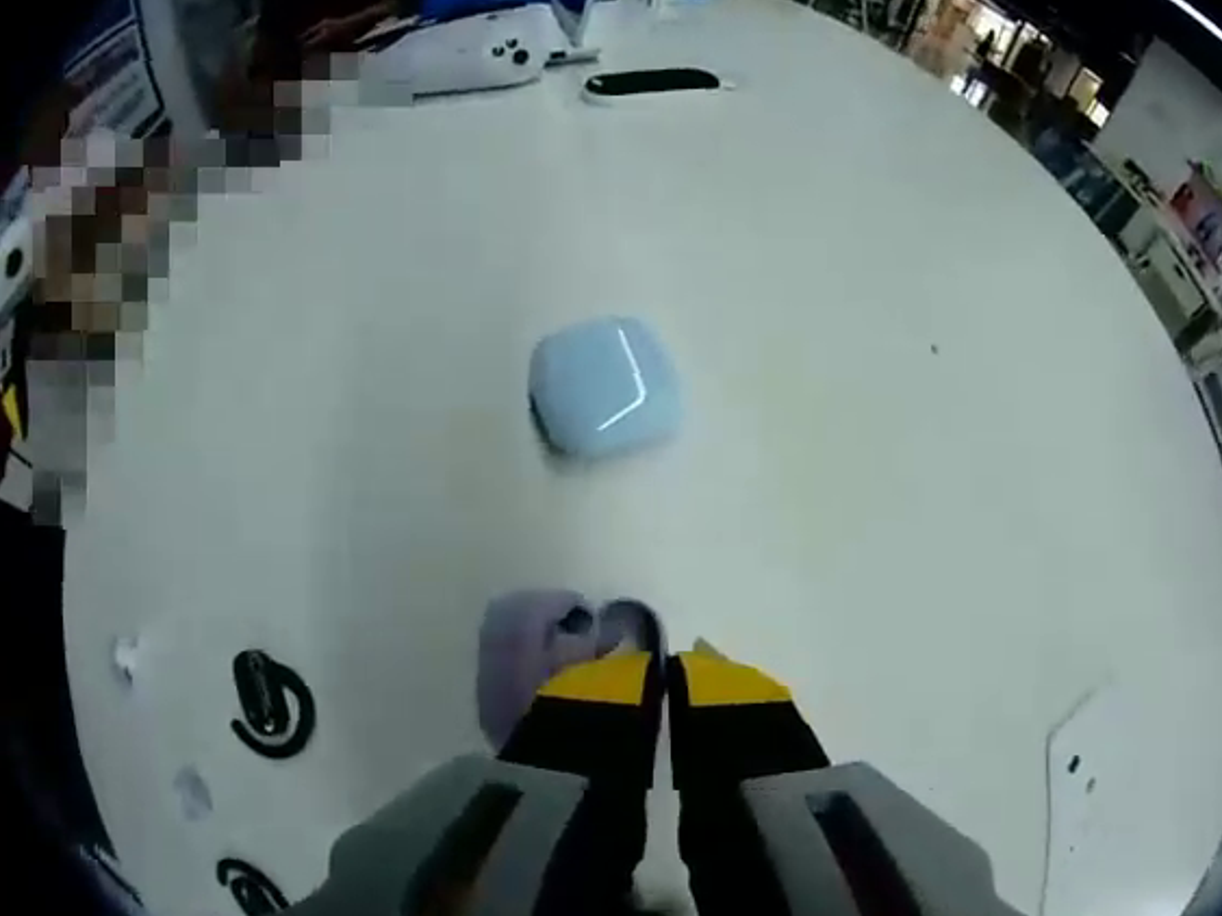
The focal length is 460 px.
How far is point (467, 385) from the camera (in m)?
0.167
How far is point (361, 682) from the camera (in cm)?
11.3
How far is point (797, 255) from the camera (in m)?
0.224
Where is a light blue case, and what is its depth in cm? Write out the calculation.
Position in the image: (604, 385)
Edges: (532, 407), (672, 367)
Span in the image = √((672 − 532)² + (407 − 367)²) = 146 px
Real span ≈ 5.1 cm
Distance = focal length × real span / span in the image = 460 × 5.1 / 146 = 16.1 cm
